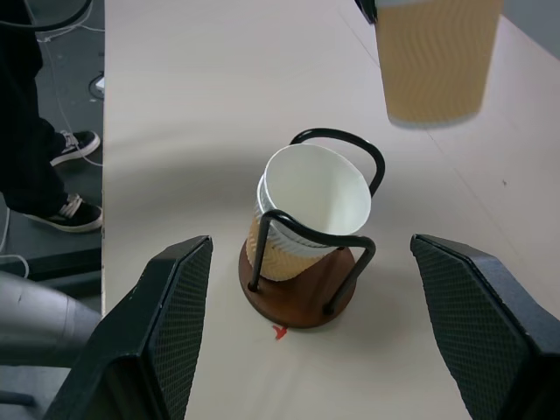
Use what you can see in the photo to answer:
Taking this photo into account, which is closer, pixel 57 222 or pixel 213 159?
pixel 213 159

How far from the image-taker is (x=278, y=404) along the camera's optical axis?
0.246 m

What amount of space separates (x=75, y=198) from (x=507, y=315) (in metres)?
1.268

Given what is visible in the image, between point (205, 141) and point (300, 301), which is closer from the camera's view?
point (300, 301)

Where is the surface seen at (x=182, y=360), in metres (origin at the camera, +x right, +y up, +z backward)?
(-0.020, -0.032, -0.073)

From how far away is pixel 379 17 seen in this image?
17.5cm

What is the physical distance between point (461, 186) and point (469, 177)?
0.024m

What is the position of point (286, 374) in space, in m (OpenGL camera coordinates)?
(0.008, -0.123, -0.259)

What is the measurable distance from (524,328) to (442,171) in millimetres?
393

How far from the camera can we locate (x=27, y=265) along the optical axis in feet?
2.992

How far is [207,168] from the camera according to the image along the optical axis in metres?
0.364

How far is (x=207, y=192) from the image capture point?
34.6 centimetres

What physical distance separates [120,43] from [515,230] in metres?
0.550

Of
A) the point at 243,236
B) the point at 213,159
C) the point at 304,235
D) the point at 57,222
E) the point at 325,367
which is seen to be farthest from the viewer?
the point at 57,222

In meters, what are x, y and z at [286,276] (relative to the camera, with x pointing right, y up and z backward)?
(0.009, -0.053, -0.274)

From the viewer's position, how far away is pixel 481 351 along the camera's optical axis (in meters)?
0.070

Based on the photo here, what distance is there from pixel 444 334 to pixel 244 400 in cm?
20.1

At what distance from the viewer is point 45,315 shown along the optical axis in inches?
17.72

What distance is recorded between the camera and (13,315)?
0.415 m

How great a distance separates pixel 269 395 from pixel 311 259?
0.347 feet

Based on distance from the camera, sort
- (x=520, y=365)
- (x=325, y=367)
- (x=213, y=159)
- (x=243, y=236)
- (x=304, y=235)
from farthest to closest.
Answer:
1. (x=213, y=159)
2. (x=243, y=236)
3. (x=325, y=367)
4. (x=304, y=235)
5. (x=520, y=365)

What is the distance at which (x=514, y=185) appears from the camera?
418 millimetres

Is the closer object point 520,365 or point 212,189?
point 520,365
